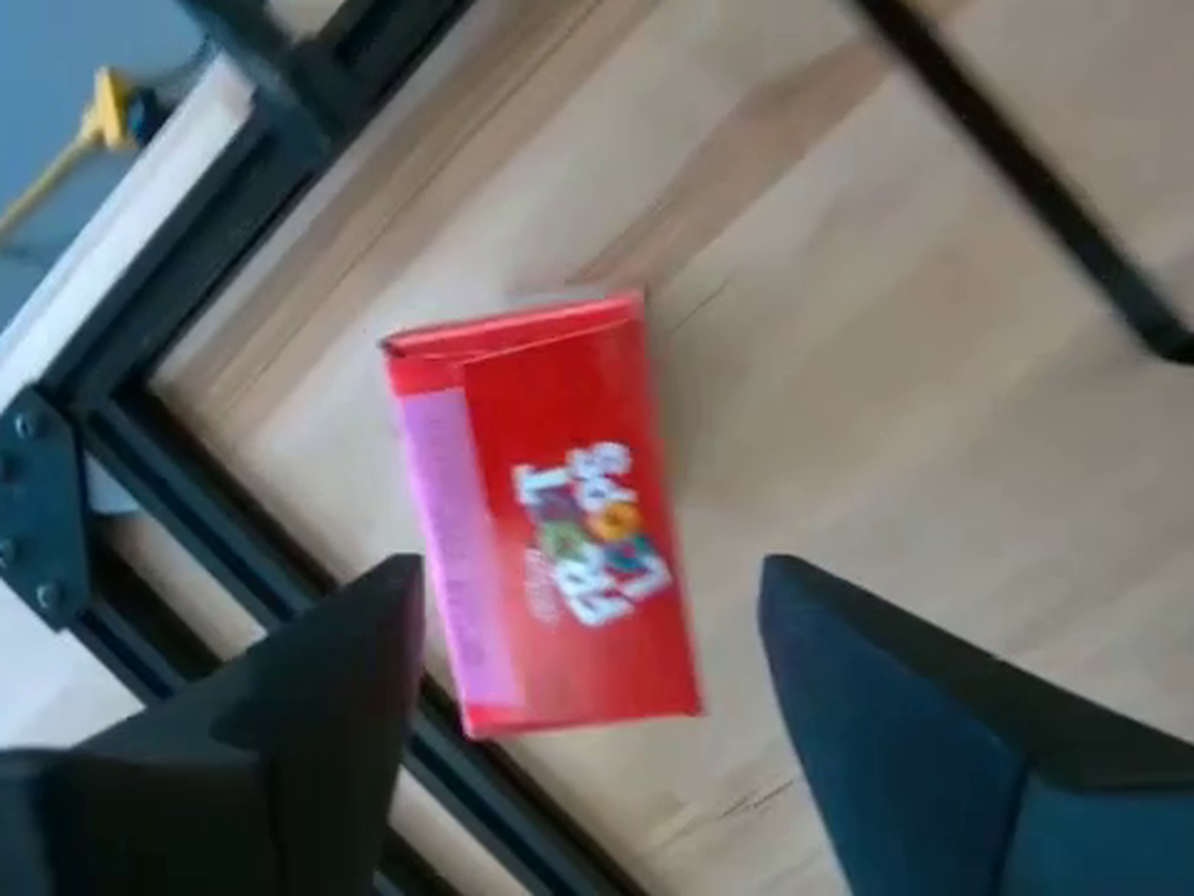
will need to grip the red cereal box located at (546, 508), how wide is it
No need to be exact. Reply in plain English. The estimated width of the red cereal box located at (546, 508) is 0.04 m.
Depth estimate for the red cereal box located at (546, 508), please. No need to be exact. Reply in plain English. Along the camera's viewing axis, the red cereal box located at (546, 508) is 0.12 m out.
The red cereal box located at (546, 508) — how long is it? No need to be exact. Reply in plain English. The actual length of the red cereal box located at (546, 508) is close to 0.07 m.
